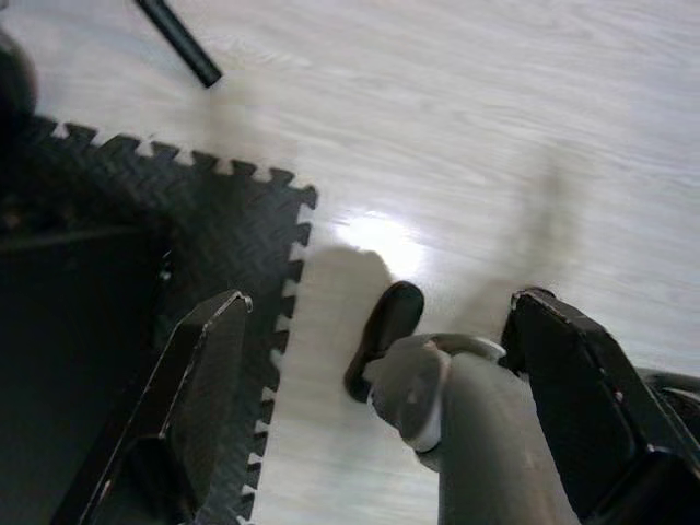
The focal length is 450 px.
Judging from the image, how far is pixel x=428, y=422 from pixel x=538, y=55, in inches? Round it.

22 inches

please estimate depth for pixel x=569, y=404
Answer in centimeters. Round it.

8 centimeters

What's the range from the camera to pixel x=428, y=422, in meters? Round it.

0.29 meters

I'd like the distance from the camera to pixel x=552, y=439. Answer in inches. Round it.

4 inches

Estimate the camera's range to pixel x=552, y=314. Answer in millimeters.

92 millimeters

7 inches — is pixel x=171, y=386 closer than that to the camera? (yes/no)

yes

